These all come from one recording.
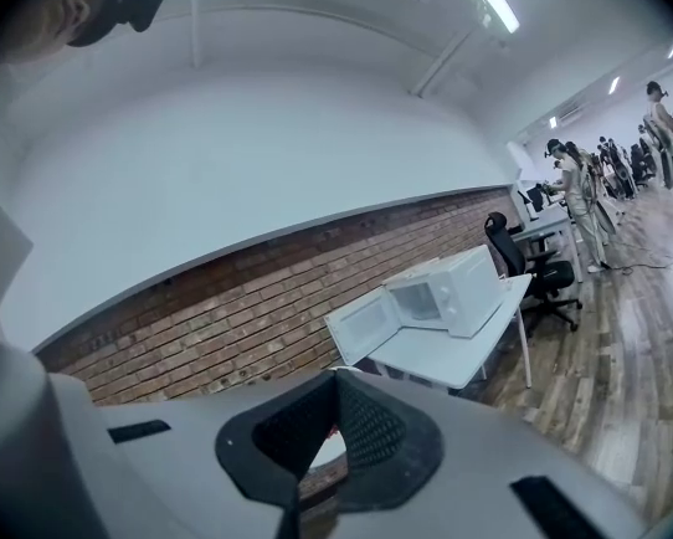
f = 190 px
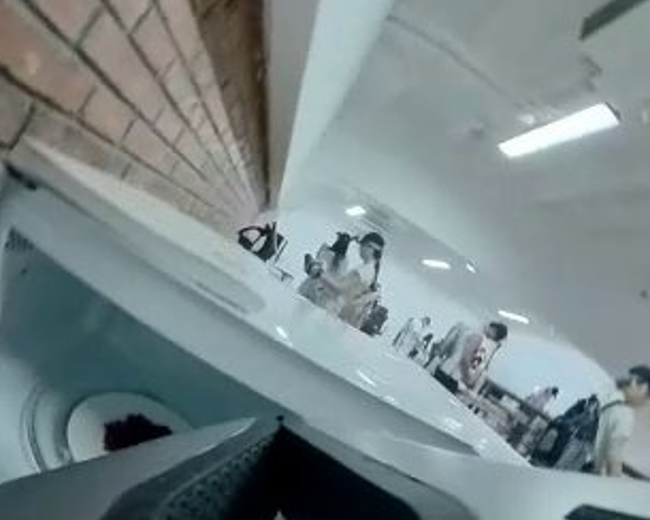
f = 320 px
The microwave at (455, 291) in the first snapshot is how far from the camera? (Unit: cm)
54.0
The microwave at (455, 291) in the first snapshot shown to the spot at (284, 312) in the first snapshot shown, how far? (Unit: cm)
72.7
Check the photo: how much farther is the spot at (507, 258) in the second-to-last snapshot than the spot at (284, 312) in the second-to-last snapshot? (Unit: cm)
44.6
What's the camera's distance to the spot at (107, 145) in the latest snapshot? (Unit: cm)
38.4
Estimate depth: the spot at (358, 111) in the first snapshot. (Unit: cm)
120.2
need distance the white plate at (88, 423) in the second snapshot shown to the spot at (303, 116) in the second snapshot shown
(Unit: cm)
116.4
